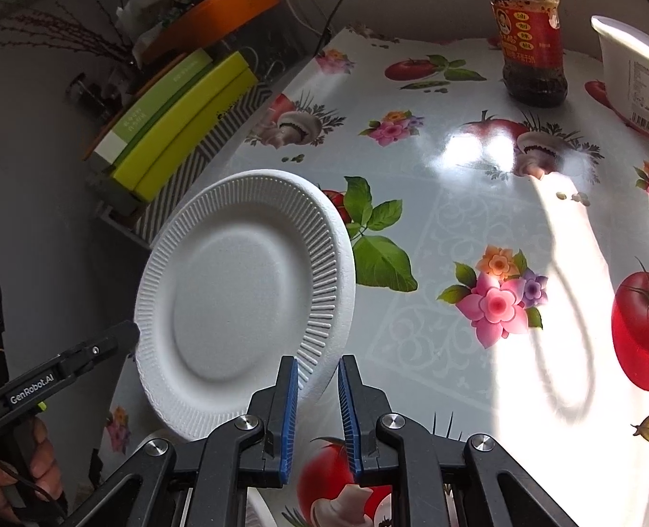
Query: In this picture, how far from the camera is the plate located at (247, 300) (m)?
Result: 0.163 metres
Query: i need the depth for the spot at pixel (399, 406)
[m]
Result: 0.131 metres
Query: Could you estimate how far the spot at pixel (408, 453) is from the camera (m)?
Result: 0.061 metres
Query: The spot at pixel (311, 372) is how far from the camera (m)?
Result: 0.121 metres
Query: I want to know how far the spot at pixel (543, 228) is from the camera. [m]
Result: 0.139 metres
